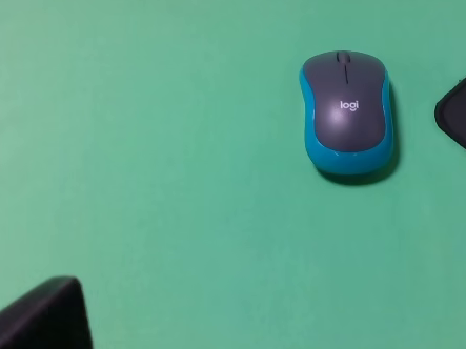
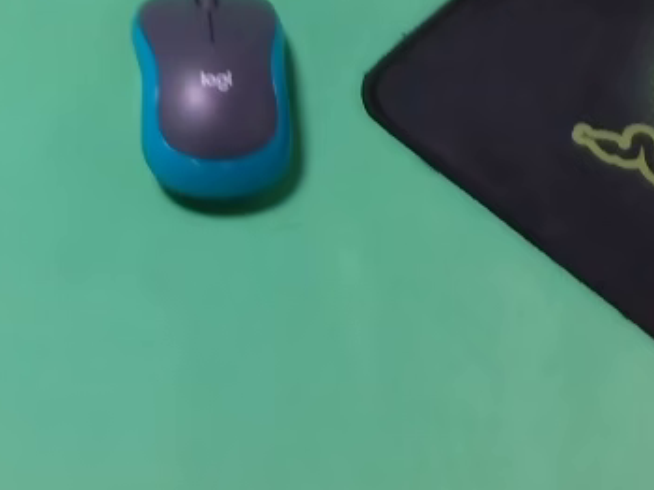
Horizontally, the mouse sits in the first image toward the right.
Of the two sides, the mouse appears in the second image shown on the left.
